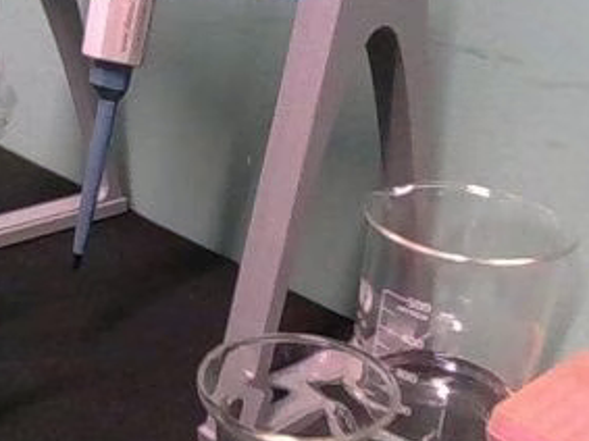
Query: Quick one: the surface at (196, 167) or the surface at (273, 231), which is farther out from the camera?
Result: The surface at (196, 167).
